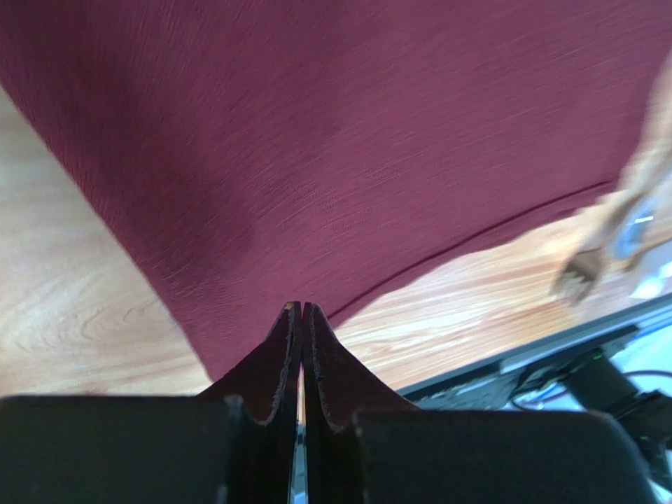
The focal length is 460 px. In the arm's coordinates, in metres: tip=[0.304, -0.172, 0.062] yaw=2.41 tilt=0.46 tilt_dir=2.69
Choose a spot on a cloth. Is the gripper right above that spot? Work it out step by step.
Cloth: pixel (309, 145)
Spot straight below the gripper: (254, 233)
Offset right in the image ≈ 0.022 m
Offset up in the image ≈ 0.035 m
Image right, in the arm's axes = (cos(yaw), sin(yaw)) = (cos(2.41), sin(2.41)) = (-0.744, 0.668)
Image up, in the arm's axes = (-sin(yaw), cos(yaw)) = (-0.668, -0.744)
Move = offset right × image right + offset up × image up = 0.022 × (-0.744, 0.668) + 0.035 × (-0.668, -0.744) = (-0.040, -0.011) m
Goal = tip + move = (0.304, -0.172) + (-0.040, -0.011) = (0.264, -0.183) m
Distance to move = √((-0.040)² + (-0.011)²) = 0.041 m
Lined up (within 0.02 m)? 0.041 ≥ 0.02, so no
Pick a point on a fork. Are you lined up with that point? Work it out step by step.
Fork: pixel (579, 277)
Spot straight below the gripper: (254, 233)
Offset right in the image ≈ 0.247 m
Offset up in the image ≈ -0.125 m
Image right, in the arm's axes = (cos(yaw), sin(yaw)) = (cos(2.41), sin(2.41)) = (-0.744, 0.668)
Image up, in the arm's axes = (-sin(yaw), cos(yaw)) = (-0.668, -0.744)
Move = offset right × image right + offset up × image up = 0.247 × (-0.744, 0.668) + (-0.125) × (-0.668, -0.744) = (-0.100, 0.258) m
Goal = tip + move = (0.304, -0.172) + (-0.100, 0.258) = (0.204, 0.086) m
Distance to move = √((-0.100)² + 0.258²) = 0.277 m
Lined up (within 0.02 m)? 0.277 ≥ 0.02, so no
